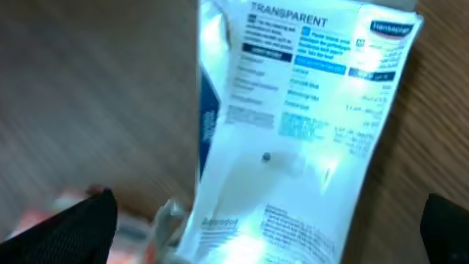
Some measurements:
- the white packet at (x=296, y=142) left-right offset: 10 mm to the right.
